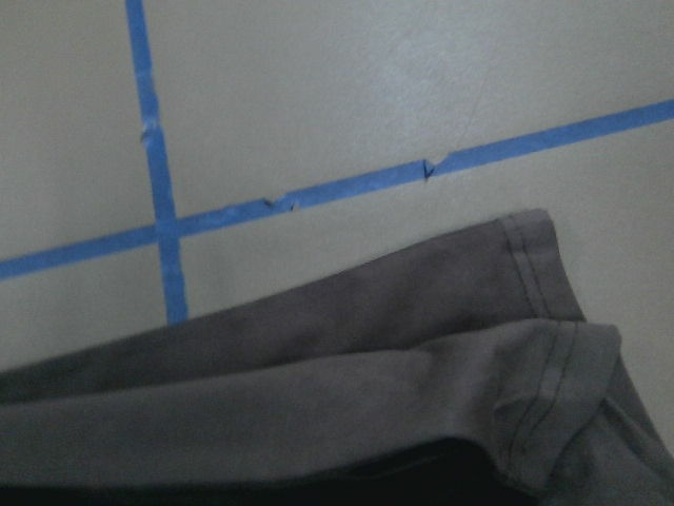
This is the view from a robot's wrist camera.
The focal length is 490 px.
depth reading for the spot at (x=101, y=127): 24.8 cm
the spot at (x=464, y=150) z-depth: 23.0 cm
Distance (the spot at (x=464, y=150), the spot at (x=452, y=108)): 2.4 cm
